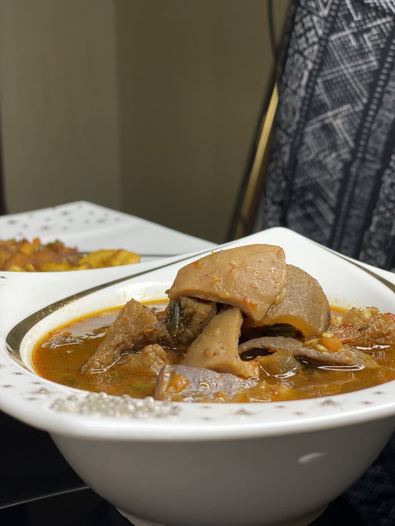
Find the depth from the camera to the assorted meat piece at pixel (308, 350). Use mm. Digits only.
426

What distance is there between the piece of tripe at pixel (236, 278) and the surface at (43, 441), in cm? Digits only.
12.1

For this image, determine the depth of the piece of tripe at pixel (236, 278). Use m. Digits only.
0.415

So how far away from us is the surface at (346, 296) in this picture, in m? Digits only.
0.517

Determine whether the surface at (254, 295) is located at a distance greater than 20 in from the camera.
No

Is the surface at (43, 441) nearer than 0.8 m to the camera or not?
Yes

